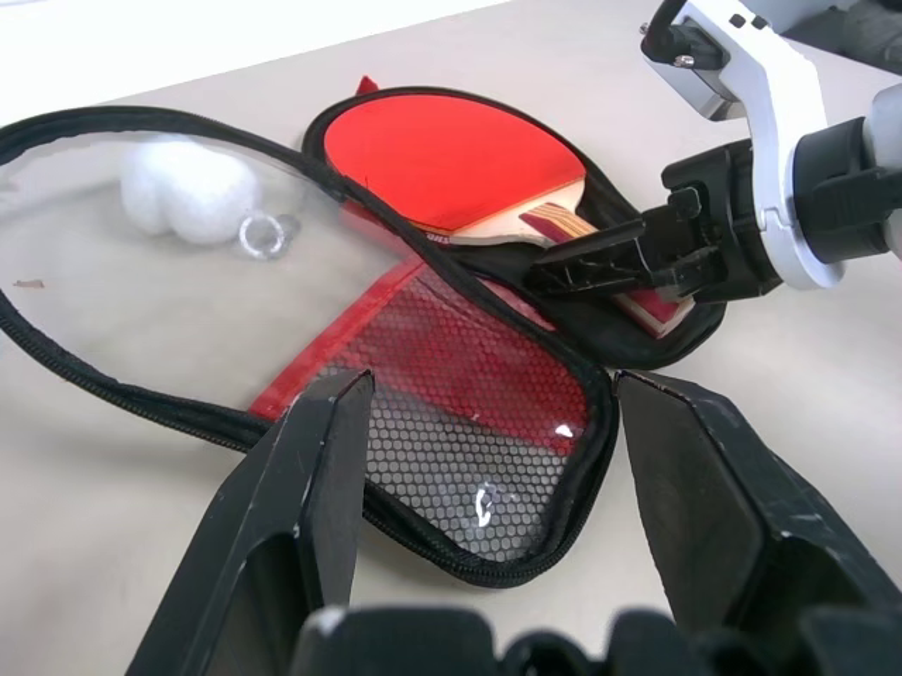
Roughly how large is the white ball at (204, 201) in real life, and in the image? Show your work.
Actual span ≈ 4.7 cm
Edges: (187, 239), (227, 155)
Span in pixels = sqrt((227 - 187)^2 + (239 - 155)^2) = 93 px
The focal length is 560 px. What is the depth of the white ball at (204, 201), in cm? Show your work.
Distance from the camera = focal length * actual span / span in pixels = 560 * 4.7 / 93 = 28.3 cm
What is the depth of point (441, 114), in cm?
38.4
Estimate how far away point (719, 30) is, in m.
0.194
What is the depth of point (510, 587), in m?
0.175
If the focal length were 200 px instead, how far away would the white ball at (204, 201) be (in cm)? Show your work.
Distance from the camera = focal length * actual span / span in pixels = 200 * 4.7 / 93 = 10.1 cm
